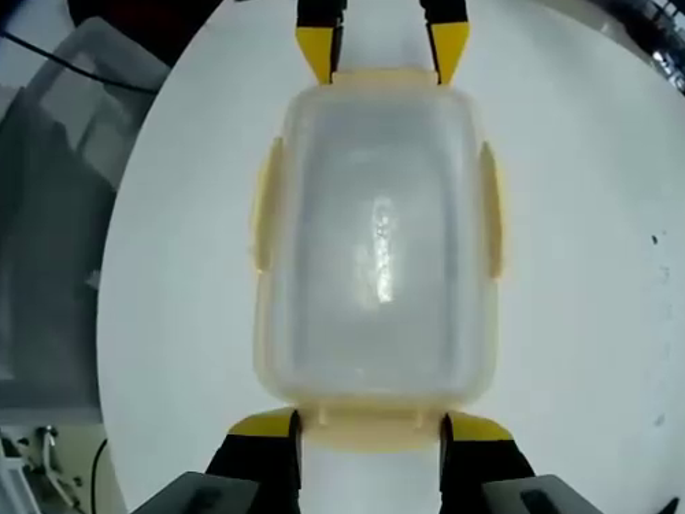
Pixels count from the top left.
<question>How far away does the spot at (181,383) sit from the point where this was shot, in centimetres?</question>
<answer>Approx. 18.5 cm</answer>
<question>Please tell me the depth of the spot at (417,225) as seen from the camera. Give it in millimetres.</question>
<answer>Approx. 173 mm</answer>
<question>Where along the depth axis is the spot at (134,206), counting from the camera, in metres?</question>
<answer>Approx. 0.227 m</answer>
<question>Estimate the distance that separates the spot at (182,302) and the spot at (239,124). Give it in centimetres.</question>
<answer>Approx. 16.1 cm</answer>
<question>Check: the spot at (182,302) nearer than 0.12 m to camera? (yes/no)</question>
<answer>No</answer>
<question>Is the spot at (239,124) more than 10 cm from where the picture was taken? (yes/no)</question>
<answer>Yes</answer>
